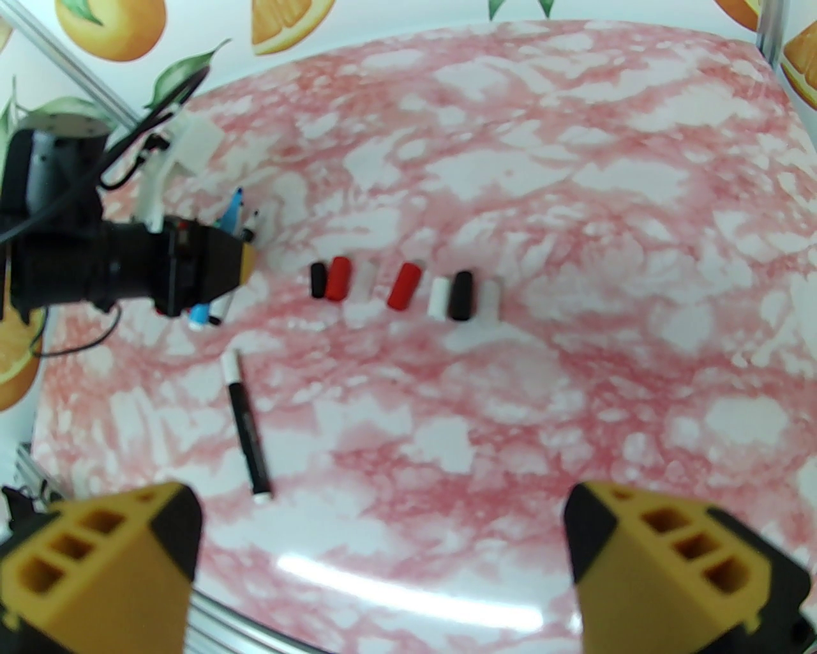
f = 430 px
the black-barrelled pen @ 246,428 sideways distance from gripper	left 12.1 cm
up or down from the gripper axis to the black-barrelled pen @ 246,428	down
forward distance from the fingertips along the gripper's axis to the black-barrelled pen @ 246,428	20.2 cm
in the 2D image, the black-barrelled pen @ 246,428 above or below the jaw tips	above
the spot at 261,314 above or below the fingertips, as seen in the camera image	above
